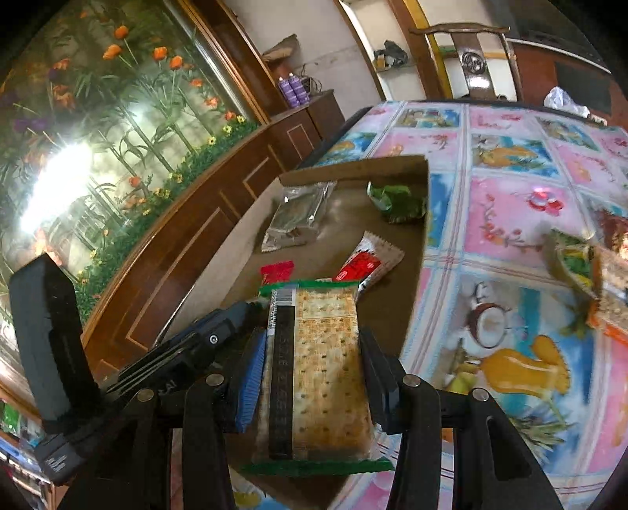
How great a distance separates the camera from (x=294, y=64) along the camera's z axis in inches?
49.01

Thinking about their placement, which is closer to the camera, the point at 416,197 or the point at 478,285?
the point at 478,285

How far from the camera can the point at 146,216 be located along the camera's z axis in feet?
2.545

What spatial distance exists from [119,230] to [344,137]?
0.859m

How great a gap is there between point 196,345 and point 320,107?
157.4 cm

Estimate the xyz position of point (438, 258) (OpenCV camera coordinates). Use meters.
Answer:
(0.105, -0.010, 0.178)

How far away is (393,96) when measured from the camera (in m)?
1.142

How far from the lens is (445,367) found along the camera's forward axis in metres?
0.126

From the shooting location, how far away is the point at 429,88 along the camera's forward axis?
94.6 centimetres

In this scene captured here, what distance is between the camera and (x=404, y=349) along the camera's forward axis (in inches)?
5.72

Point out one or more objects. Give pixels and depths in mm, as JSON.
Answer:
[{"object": "cracker packet", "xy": [325, 372], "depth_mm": 96}, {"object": "fruit-patterned tablecloth", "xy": [510, 219], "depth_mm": 162}]

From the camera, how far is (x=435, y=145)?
29.0 cm

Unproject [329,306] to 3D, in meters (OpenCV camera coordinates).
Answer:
(0.010, 0.018, 0.122)

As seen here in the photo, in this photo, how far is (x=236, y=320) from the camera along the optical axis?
0.148 metres

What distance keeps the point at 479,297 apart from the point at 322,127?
4.886ft

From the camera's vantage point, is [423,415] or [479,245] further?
[479,245]

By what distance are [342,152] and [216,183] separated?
2.572 ft

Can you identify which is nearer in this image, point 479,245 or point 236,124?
point 479,245
